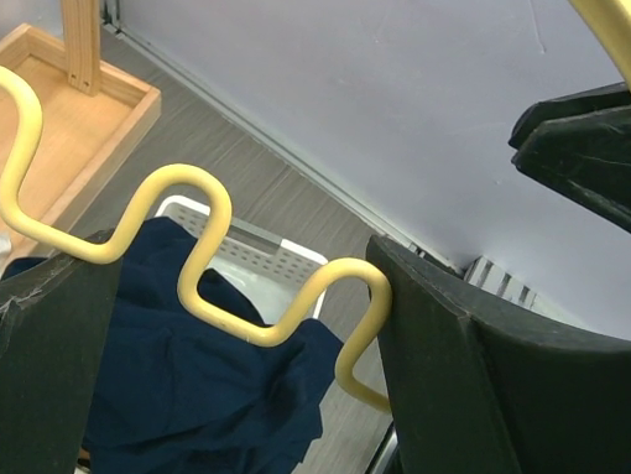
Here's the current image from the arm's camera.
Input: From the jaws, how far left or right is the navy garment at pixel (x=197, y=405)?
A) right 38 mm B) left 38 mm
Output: B
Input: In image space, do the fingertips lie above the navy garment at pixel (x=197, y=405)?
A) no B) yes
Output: B
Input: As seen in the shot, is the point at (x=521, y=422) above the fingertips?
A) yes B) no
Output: B
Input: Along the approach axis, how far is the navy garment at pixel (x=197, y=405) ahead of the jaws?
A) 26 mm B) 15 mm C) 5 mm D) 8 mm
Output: A
